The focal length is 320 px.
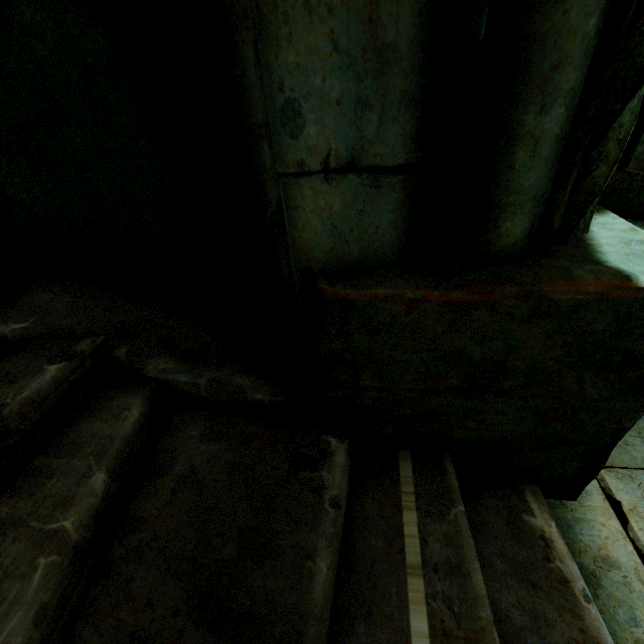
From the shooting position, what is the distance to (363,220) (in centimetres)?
83

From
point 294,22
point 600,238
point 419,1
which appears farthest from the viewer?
point 600,238

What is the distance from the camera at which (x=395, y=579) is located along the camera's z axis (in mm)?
918

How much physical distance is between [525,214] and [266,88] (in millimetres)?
676

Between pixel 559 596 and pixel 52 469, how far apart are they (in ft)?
5.11

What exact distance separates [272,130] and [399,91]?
286 millimetres

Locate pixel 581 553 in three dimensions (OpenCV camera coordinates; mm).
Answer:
(923, 827, 1147)

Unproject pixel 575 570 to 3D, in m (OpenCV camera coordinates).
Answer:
(0.81, 0.80, 1.04)

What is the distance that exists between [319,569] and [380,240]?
86 cm

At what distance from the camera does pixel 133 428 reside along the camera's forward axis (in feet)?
3.43

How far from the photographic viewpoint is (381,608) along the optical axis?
0.87m

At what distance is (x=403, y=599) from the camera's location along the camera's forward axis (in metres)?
0.88

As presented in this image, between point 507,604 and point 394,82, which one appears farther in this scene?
point 507,604

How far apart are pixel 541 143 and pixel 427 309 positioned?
1.41 ft

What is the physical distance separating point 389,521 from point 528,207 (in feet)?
3.27

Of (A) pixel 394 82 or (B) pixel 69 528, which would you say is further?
(B) pixel 69 528

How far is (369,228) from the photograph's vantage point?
845 mm

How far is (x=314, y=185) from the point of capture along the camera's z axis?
2.61 ft

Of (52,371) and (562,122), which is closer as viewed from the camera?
(562,122)

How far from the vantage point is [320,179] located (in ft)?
2.58

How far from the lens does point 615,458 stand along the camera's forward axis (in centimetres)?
144

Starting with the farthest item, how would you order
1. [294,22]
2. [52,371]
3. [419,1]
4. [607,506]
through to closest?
[607,506], [52,371], [294,22], [419,1]

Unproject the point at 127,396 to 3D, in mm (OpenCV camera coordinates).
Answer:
(-688, 265, 1138)
